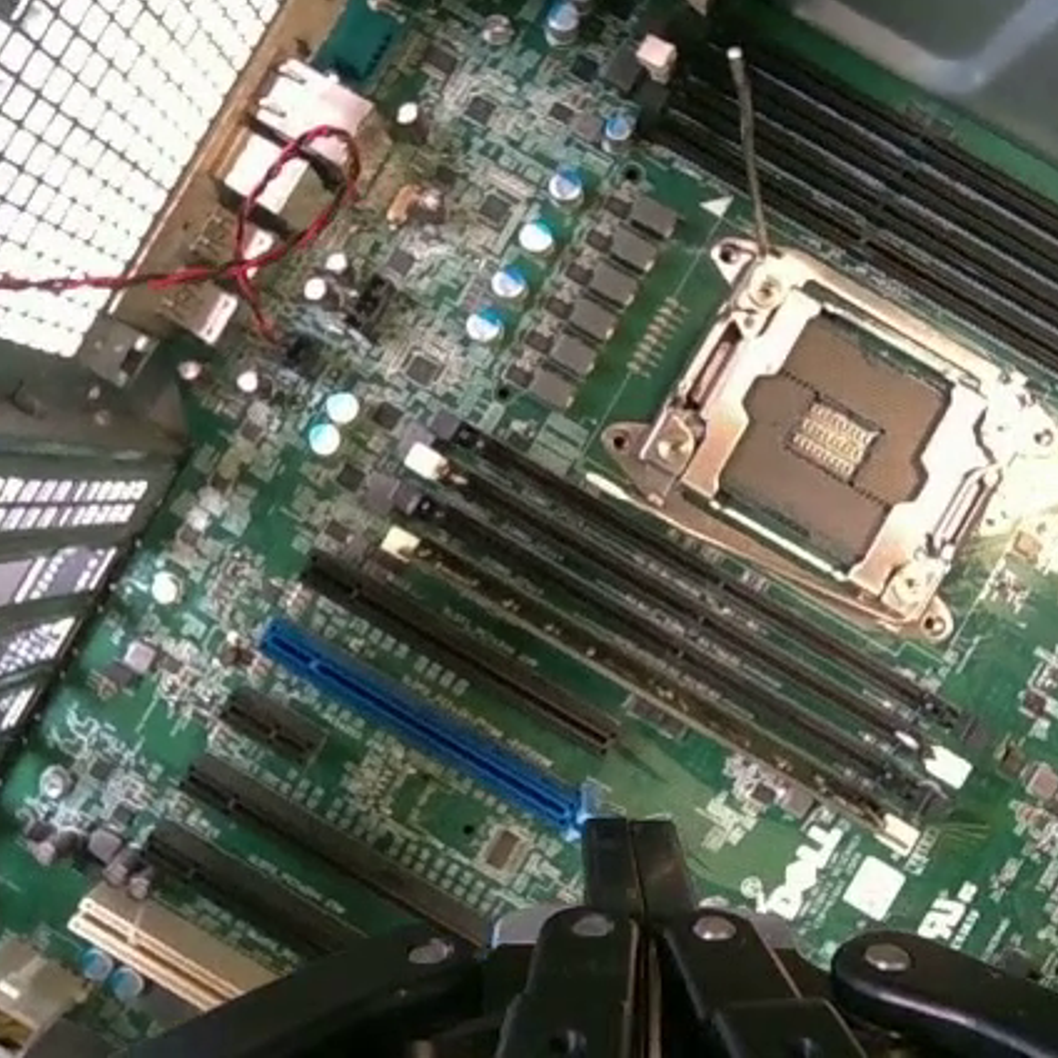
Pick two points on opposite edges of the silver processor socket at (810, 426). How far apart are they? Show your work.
Physical size ≈ 8.3 cm
Opposite edges: (691, 362), (979, 517)
Size in the image = √((979 - 691)² + (517 - 362)²) = 327 px
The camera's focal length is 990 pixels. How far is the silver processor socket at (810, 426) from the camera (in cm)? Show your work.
Depth = focal length × physical size / size in the image = 990 × 8.3 / 327 = 25.1 cm
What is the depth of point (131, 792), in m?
0.26
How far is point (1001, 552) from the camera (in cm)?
25.4
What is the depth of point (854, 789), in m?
0.25
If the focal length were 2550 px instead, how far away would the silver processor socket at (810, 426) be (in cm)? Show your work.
Depth = focal length × physical size / size in the image = 2550 × 8.3 / 327 = 64.7 cm
